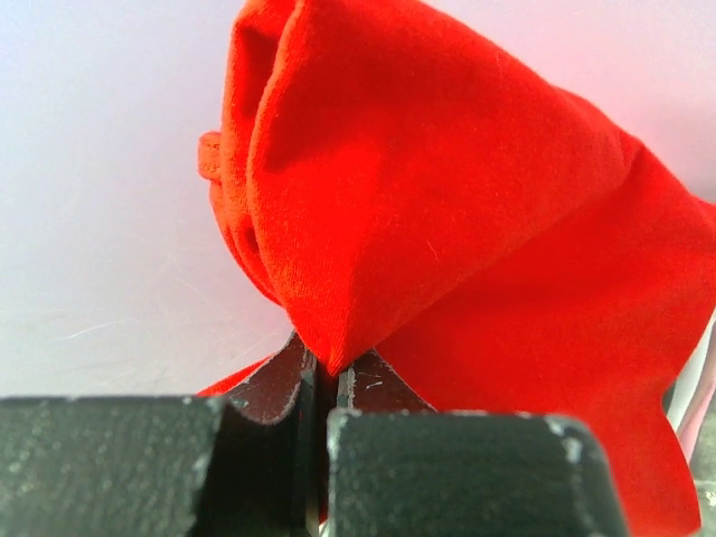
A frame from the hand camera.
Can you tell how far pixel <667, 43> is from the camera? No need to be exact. Pixel <667, 43> is at a depth of 25 cm.
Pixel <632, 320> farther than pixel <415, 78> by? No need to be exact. Seen from the camera, pixel <632, 320> lies further off than pixel <415, 78> by about 10 cm.
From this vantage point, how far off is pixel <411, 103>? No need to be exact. Pixel <411, 103> is at a depth of 11 cm.
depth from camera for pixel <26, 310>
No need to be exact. Relative to the camera, pixel <26, 310> sits at a depth of 29 cm.
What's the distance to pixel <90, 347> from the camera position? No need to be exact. Judging by eye, pixel <90, 347> is 32 cm from the camera.
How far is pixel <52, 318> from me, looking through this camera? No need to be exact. Pixel <52, 318> appears at a camera distance of 30 cm.
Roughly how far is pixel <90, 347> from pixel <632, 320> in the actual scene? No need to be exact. The straight-line distance between pixel <90, 347> and pixel <632, 320> is 35 cm.
